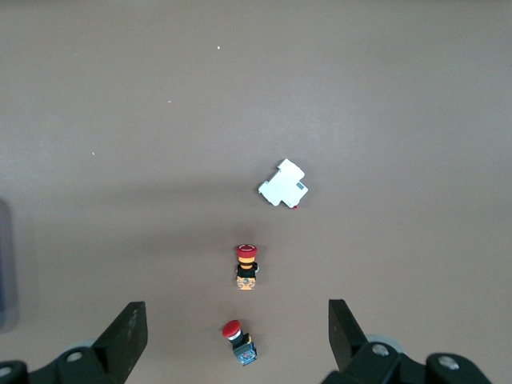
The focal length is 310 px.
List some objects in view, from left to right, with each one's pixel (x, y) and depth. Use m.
1. toy figurine: [244, 350]; 0.576 m
2. toy figurine: [246, 270]; 0.560 m
3. white plastic toy: [286, 186]; 0.537 m

